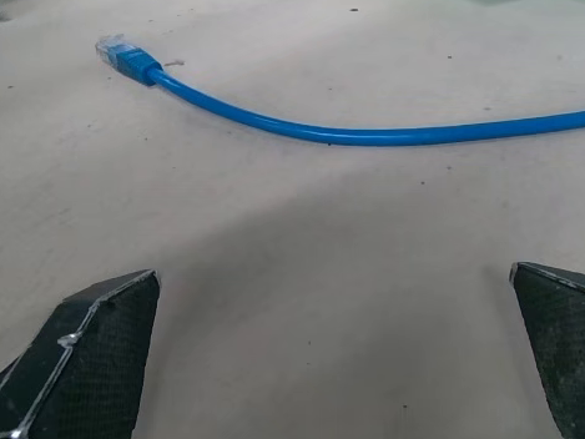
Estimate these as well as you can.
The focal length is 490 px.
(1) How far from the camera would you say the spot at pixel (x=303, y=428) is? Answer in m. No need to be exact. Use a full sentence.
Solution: Seen from the camera, the spot at pixel (x=303, y=428) lies at a depth of 0.09 meters.
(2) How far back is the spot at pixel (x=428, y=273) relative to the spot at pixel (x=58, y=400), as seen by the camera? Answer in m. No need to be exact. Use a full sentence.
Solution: The spot at pixel (x=428, y=273) is farther from the camera than the spot at pixel (x=58, y=400) by 0.05 meters.
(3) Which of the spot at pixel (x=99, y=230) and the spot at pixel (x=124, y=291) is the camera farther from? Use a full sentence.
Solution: Comparing the spot at pixel (x=124, y=291) and the spot at pixel (x=99, y=230), the more distant object is the spot at pixel (x=99, y=230).
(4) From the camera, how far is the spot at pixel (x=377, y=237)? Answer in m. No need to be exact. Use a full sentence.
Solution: The spot at pixel (x=377, y=237) appears at a camera distance of 0.12 meters.
